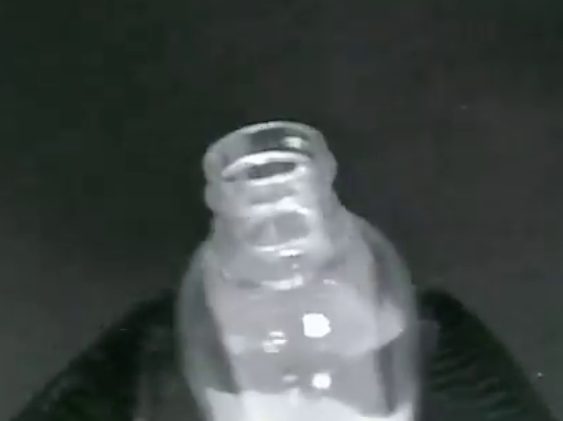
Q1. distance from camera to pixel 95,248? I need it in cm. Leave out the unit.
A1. 12.3

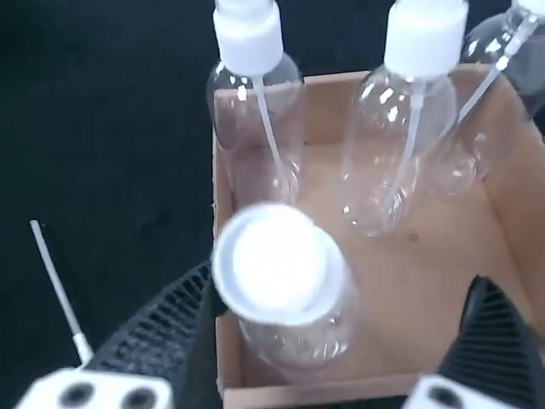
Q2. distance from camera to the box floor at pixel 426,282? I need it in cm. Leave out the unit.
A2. 20.0

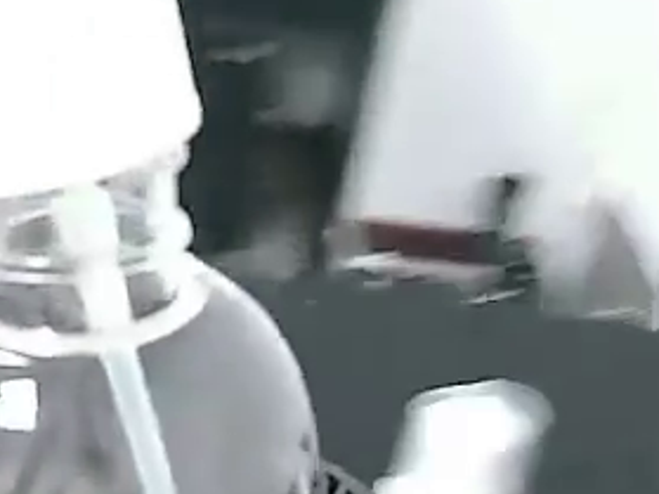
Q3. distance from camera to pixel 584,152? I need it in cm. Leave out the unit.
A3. 176.7

